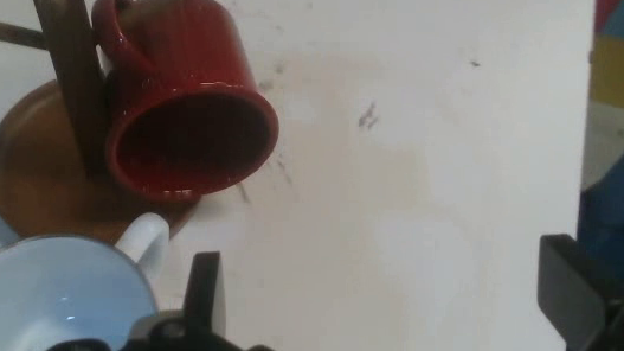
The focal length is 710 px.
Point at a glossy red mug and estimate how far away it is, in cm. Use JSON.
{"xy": [193, 127], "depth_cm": 46.0}
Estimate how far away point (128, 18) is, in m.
0.37
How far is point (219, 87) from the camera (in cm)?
37.1
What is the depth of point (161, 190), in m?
0.43
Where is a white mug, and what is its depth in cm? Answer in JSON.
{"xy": [40, 293], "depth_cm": 38.9}
